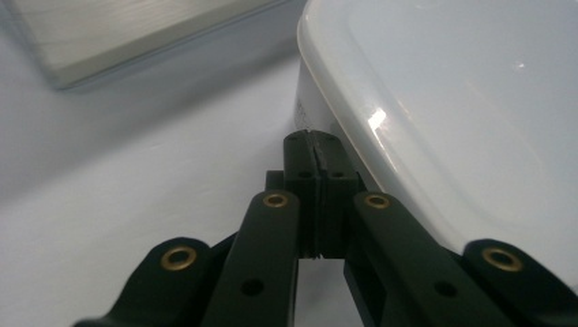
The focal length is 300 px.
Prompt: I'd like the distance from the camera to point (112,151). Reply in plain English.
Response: The z-distance from the camera to point (112,151) is 0.133 m.

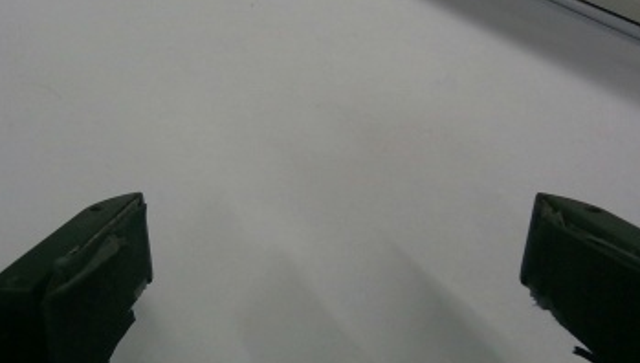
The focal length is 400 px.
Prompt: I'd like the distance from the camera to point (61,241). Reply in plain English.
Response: The z-distance from the camera to point (61,241) is 0.067 m.

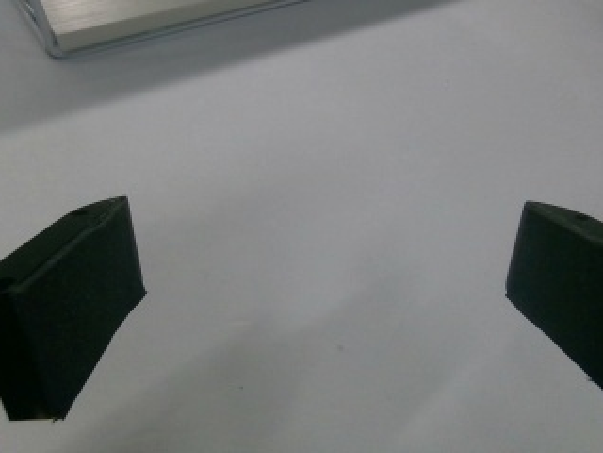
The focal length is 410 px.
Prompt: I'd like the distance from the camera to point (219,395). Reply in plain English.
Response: The z-distance from the camera to point (219,395) is 0.124 m.

